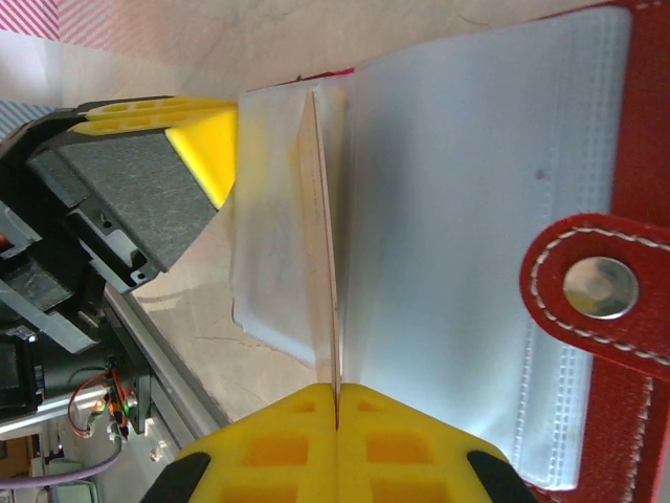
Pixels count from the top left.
how far is the red holder near (628,419) from the surface at (488,250) in real life
Answer:
38mm
